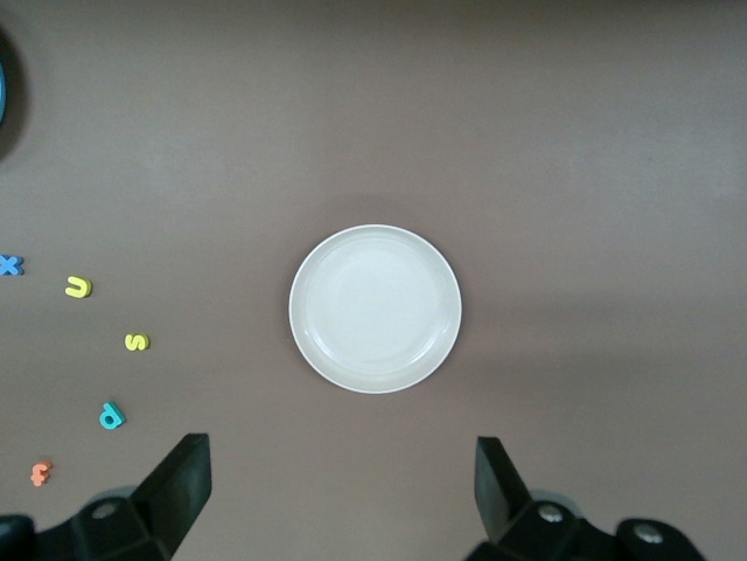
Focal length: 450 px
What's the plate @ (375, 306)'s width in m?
0.198

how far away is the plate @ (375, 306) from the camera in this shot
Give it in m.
0.537

